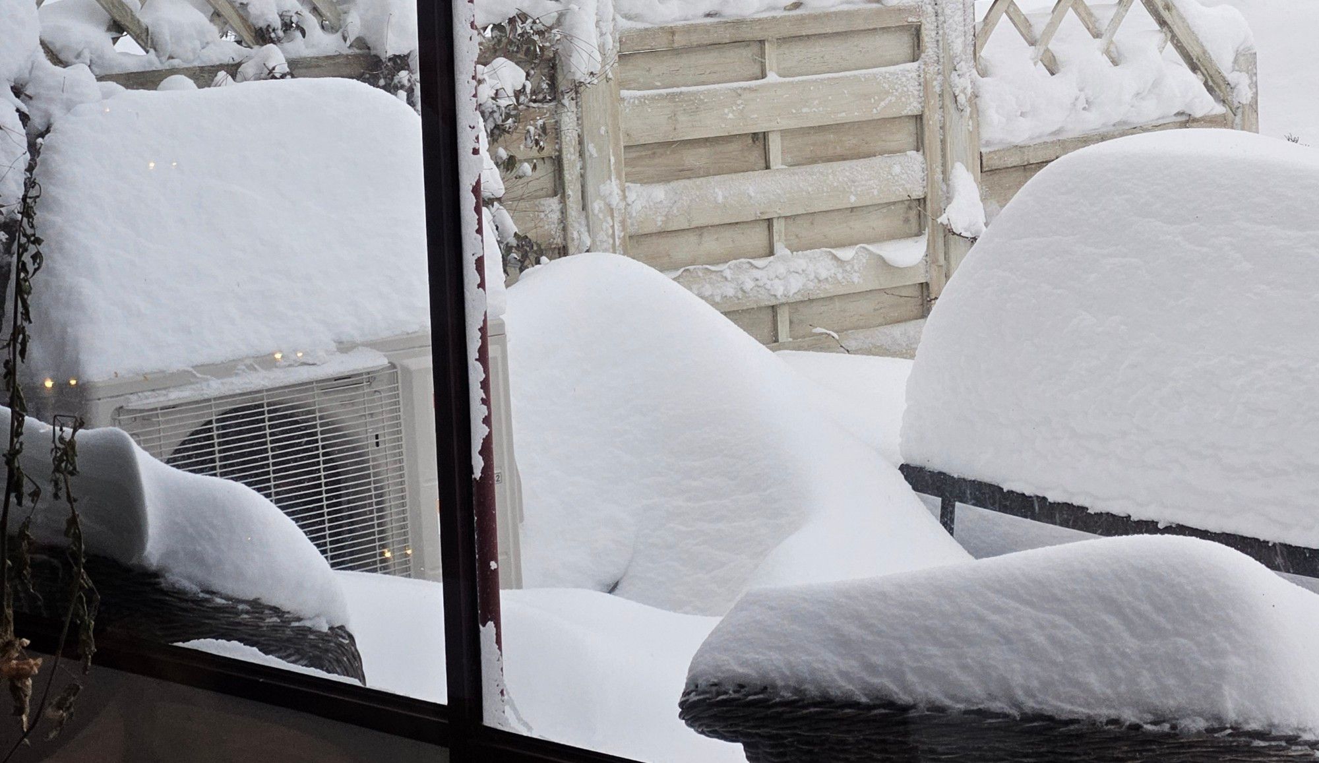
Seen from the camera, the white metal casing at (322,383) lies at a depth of 9 ft.
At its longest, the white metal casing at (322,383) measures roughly 3 ft.
